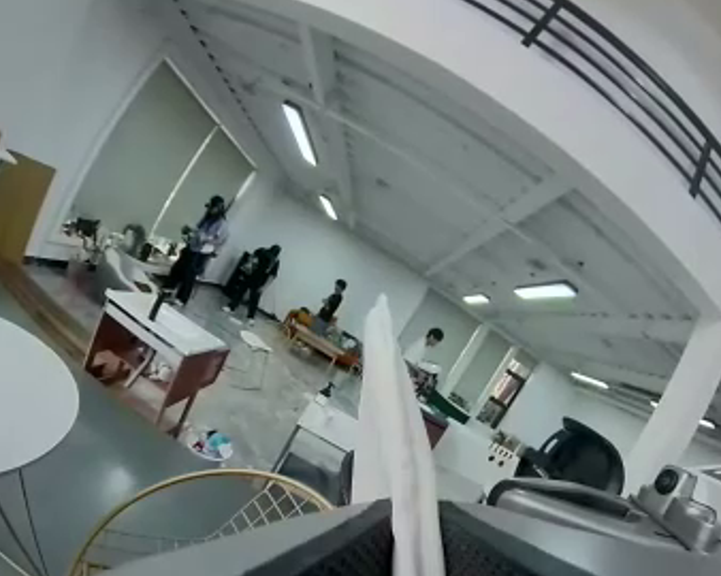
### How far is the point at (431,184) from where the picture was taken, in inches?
135.2 inches.

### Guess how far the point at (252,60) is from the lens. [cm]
301.0 centimeters.

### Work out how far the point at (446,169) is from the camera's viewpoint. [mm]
2951 millimeters.

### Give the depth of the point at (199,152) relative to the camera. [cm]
460.3 centimeters.

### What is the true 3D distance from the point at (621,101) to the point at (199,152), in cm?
508.0 centimeters.

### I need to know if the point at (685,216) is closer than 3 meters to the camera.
Yes.

